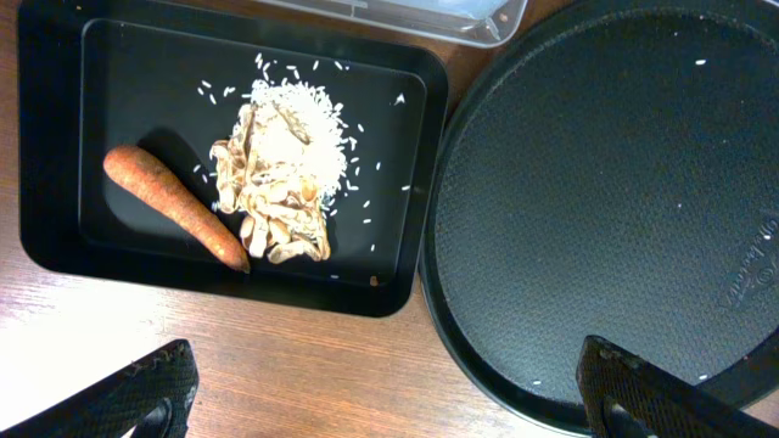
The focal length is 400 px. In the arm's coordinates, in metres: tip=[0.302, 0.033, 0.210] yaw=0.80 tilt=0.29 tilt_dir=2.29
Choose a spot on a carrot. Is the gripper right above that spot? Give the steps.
Carrot: pixel (136, 170)
Going straight down, the gripper lands at: (382, 217)
Error right in the picture: about -0.168 m
Error up in the picture: about 0.035 m
Picture right, in the arm's axes = (cos(yaw), sin(yaw)) = (cos(0.80), sin(0.80)) = (0.697, 0.717)
Picture up, in the arm's axes = (-sin(yaw), cos(yaw)) = (-0.717, 0.697)
Move = error right * picture right + error up * picture up = -0.168 * (0.697, 0.717) + 0.035 * (-0.717, 0.697) = (-0.142, -0.096) m
Goal = tip + move = (0.302, 0.033) + (-0.142, -0.096) = (0.160, -0.063) m
Distance to move = sqrt((-0.142)^2 + (-0.096)^2) = 0.171 m
Lined up (within 0.02 m)? 0.171 >= 0.02, so no
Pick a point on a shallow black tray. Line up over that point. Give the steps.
Shallow black tray: pixel (117, 56)
Going straight down, the gripper lands at: (382, 217)
Error right in the picture: about -0.191 m
Error up in the picture: about 0.116 m
Picture right, in the arm's axes = (cos(yaw), sin(yaw)) = (cos(0.80), sin(0.80)) = (0.697, 0.717)
Picture up, in the arm's axes = (-sin(yaw), cos(yaw)) = (-0.717, 0.697)
Move = error right * picture right + error up * picture up = -0.191 * (0.697, 0.717) + 0.116 * (-0.717, 0.697) = (-0.216, -0.056) m
Goal = tip + move = (0.302, 0.033) + (-0.216, -0.056) = (0.086, -0.023) m
Distance to move = sqrt((-0.216)^2 + (-0.056)^2) = 0.223 m
Lined up before moving (within 0.02 m)? 0.223 >= 0.02, so no
